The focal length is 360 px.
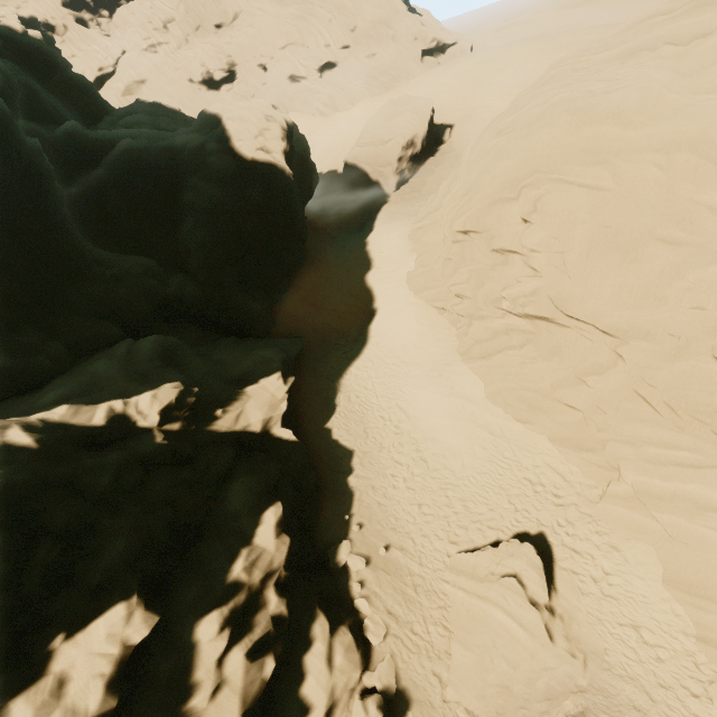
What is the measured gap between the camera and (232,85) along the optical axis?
55906 millimetres

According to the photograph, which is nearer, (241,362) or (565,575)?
(565,575)

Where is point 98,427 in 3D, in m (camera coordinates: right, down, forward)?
(-9.21, 2.44, 12.68)

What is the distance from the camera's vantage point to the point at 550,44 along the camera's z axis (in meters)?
42.6

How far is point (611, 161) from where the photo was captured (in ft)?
37.0

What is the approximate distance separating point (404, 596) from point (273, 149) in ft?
91.2

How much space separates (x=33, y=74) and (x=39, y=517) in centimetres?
3889

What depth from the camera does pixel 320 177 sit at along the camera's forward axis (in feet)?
143

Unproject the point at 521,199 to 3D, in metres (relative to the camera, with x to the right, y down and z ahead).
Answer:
(5.96, -5.79, 13.10)

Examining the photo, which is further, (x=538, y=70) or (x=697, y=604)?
(x=538, y=70)

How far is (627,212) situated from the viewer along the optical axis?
1109 centimetres

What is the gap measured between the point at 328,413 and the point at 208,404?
252 inches

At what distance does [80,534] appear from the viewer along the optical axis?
32.3 feet

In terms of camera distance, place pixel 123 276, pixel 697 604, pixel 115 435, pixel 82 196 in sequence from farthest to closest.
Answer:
pixel 82 196 → pixel 123 276 → pixel 115 435 → pixel 697 604

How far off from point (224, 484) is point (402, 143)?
33.6 metres

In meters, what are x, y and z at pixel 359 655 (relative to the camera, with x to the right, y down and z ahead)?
(0.02, 9.28, 11.19)

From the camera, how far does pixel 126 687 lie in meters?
8.39

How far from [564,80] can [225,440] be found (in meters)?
19.6

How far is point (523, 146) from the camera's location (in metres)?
13.1

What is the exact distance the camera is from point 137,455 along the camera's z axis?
1262 cm

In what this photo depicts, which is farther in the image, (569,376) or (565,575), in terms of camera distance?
(569,376)

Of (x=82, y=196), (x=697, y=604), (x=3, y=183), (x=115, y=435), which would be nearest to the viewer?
(x=697, y=604)

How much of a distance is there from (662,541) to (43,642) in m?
17.3
